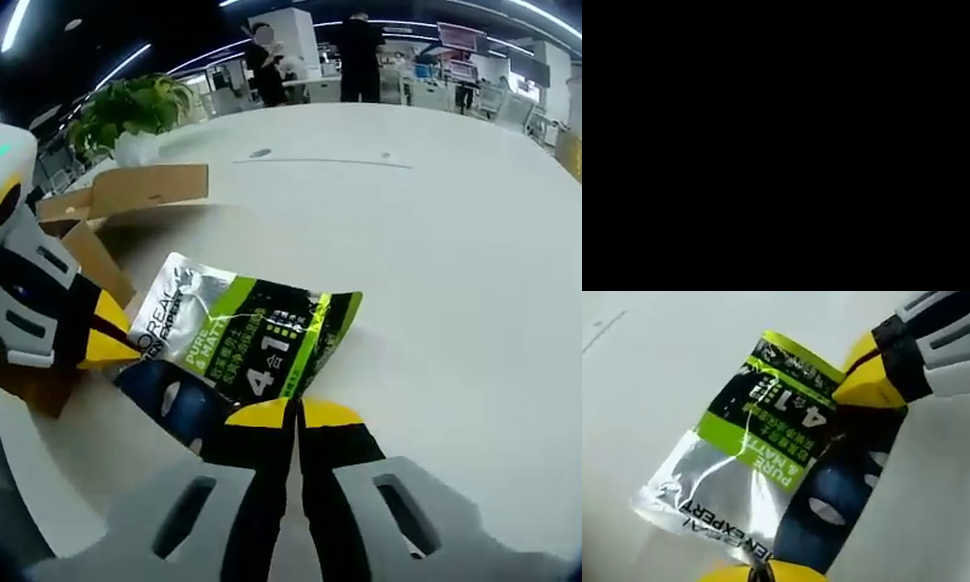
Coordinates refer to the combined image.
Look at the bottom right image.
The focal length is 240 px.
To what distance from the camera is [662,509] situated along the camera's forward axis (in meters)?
0.118

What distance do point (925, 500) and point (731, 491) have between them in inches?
4.97

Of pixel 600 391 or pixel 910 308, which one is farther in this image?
pixel 600 391

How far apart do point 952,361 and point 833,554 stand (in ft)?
0.389

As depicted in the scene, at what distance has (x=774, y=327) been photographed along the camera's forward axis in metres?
0.207

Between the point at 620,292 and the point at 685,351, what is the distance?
284 millimetres

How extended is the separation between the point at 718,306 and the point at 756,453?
0.615 feet

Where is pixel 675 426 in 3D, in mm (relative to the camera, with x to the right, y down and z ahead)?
(-74, -8, 164)

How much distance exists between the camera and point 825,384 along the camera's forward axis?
15.8cm

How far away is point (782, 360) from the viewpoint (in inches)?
6.39

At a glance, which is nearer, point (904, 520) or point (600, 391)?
point (904, 520)

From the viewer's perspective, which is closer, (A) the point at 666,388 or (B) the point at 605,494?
(B) the point at 605,494

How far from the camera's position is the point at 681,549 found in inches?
4.92

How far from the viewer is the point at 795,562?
0.118 m

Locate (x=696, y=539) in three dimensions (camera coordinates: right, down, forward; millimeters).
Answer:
(-47, 61, 127)

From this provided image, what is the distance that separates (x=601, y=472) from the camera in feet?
0.493

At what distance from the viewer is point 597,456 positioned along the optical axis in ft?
0.516
